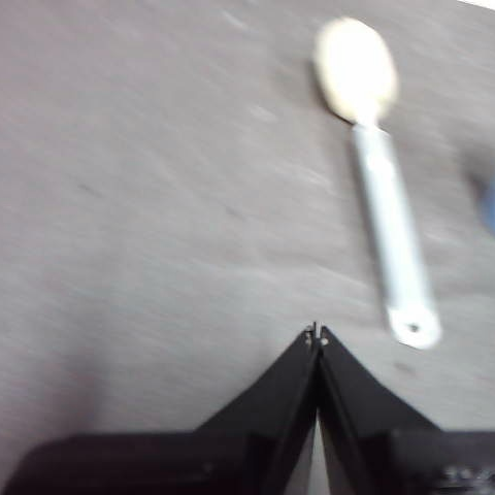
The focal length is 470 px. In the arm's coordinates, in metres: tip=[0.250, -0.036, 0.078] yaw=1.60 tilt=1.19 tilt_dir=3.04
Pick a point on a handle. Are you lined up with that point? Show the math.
Handle: at (407, 293)
Where the gripper would land if it went straight down: (264, 437)
Gap right in the picture ≈ 0.066 m
Gap up in the picture ≈ 0.080 m
Picture right, in the arm's axes = (cos(yaw), sin(yaw)) = (cos(1.60), sin(1.60)) = (-0.029, 1.000)
Picture up, in the arm's axes = (-sin(yaw), cos(yaw)) = (-1.000, -0.029)
Move = gap right · picture right + gap up · picture up = 0.066 · (-0.029, 1.000) + 0.080 · (-1.000, -0.029) = (-0.082, 0.064) m
New position = tip + move = (0.250, -0.036) + (-0.082, 0.064) = (0.168, 0.028) m
Distance to move = √((-0.082)² + 0.064²) = 0.104 m
Lined up (within 0.02 m)? 0.104 ≥ 0.02, so no
